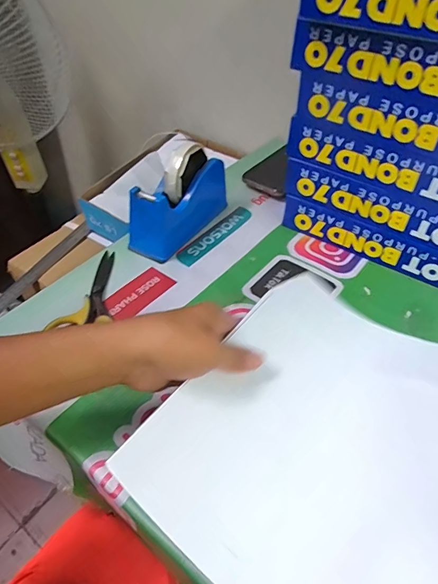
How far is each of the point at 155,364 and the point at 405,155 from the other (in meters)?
0.34

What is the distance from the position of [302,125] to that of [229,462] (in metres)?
0.38

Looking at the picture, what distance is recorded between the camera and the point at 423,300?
484 mm

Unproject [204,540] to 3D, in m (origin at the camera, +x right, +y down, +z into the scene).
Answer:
(-0.010, 0.167, 0.275)

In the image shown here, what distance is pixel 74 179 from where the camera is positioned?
1.30 meters

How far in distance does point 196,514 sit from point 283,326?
17.8 centimetres

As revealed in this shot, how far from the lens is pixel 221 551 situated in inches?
10.77

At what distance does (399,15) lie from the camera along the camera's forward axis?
34.7cm

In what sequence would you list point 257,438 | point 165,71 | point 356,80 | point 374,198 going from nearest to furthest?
1. point 257,438
2. point 356,80
3. point 374,198
4. point 165,71

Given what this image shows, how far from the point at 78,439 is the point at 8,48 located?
3.174 feet

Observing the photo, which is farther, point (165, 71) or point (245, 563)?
point (165, 71)

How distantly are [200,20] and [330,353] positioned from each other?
2.955ft

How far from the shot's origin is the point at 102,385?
0.31m

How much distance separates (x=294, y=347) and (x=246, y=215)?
10.75 inches

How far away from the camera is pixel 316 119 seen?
464 mm

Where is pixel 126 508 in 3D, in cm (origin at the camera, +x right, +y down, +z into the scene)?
(-7.4, 17.3, 32.8)

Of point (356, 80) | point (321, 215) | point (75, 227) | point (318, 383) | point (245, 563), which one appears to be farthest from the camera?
point (75, 227)

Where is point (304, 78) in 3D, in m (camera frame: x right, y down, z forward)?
(0.092, -0.229, 0.439)

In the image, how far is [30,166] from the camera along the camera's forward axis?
100.8 cm

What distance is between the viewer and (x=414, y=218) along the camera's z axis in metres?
0.46

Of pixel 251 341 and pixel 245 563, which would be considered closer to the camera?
pixel 245 563

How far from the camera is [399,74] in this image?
0.39 metres

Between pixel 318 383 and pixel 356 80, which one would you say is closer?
pixel 318 383
